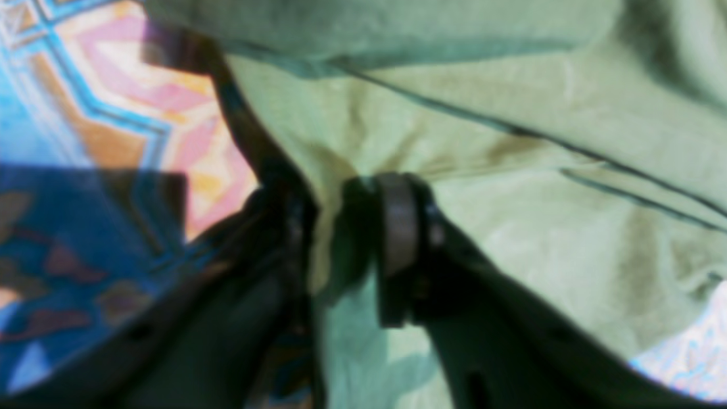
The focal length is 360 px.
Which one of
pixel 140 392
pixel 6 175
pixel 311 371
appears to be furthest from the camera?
pixel 311 371

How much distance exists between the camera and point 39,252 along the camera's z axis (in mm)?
87

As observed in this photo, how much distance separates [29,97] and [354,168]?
0.275 feet

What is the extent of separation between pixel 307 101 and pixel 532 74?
0.088 m

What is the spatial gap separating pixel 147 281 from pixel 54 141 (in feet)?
0.137

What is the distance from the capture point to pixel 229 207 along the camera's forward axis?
10.3 centimetres

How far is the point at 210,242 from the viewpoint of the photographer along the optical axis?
10.2cm

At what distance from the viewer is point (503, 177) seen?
134 millimetres

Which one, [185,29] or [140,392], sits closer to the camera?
[140,392]

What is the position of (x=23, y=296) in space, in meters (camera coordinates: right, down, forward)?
(-0.085, 0.023, 0.086)

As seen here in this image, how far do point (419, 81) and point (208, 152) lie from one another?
7.1cm

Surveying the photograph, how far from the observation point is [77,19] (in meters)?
0.088

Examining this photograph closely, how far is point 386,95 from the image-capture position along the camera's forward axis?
11.7 centimetres

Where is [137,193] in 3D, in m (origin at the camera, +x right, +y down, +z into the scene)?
(-0.061, -0.003, 0.095)

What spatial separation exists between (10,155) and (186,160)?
0.039 m

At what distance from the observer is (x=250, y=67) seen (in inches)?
3.87

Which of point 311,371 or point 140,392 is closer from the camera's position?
point 140,392

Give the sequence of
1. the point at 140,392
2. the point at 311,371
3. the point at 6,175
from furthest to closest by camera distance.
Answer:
the point at 311,371
the point at 6,175
the point at 140,392

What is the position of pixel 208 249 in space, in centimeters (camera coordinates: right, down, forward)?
(-4.5, 1.3, 10.2)

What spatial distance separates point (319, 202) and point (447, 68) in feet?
0.221

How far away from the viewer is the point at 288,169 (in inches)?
3.94

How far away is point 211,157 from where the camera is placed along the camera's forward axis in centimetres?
10.2
